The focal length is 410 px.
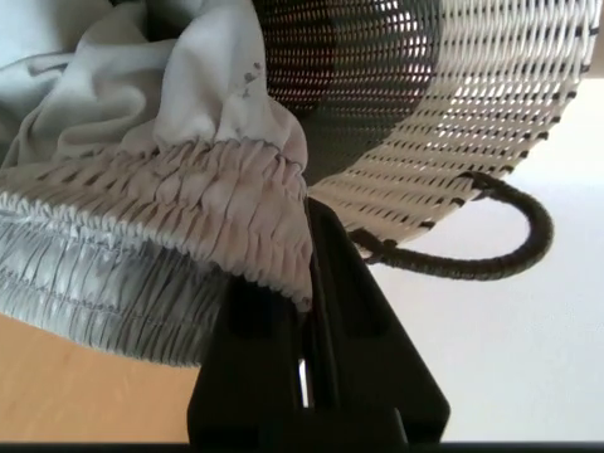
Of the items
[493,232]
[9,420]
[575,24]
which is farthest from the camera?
[493,232]

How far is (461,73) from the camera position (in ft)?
1.53

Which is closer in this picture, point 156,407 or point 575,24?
point 575,24

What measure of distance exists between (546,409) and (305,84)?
0.60 meters

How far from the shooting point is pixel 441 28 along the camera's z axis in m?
0.48

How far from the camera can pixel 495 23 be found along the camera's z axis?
0.44 m

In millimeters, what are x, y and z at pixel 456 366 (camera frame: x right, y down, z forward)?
(260, 238, 717)

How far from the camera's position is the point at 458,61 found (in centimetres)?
47.0

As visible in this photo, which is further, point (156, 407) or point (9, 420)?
point (156, 407)

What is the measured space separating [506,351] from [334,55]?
1.743 ft

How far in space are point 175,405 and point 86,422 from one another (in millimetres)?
163

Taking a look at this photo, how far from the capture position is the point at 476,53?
0.45m

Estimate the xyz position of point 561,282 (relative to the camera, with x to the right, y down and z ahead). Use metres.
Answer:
(0.393, 0.085, 0.658)

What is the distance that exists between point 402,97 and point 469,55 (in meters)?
0.09

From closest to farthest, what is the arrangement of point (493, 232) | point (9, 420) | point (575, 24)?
point (575, 24) → point (9, 420) → point (493, 232)

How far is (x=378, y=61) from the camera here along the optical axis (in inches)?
21.42

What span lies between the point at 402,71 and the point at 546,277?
0.40 m

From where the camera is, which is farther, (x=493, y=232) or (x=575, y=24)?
(x=493, y=232)

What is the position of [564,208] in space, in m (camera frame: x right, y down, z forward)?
(0.412, -0.029, 0.684)

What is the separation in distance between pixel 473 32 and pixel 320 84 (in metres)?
0.22

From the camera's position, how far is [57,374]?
1.973 feet

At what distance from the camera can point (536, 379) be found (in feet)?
2.13

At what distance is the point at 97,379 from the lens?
649 mm
